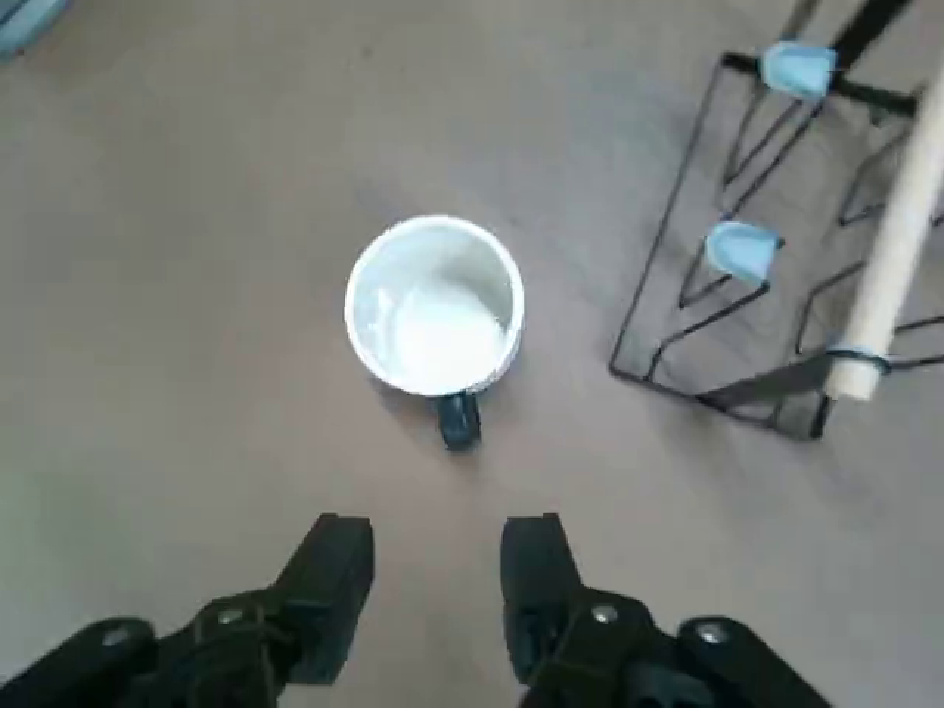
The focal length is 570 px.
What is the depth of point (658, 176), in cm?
38.0
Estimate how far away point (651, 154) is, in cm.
38.2
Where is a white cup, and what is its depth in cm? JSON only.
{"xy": [434, 298], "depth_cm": 37.7}
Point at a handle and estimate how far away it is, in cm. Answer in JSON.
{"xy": [460, 427], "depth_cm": 30.5}
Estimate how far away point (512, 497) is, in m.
0.364
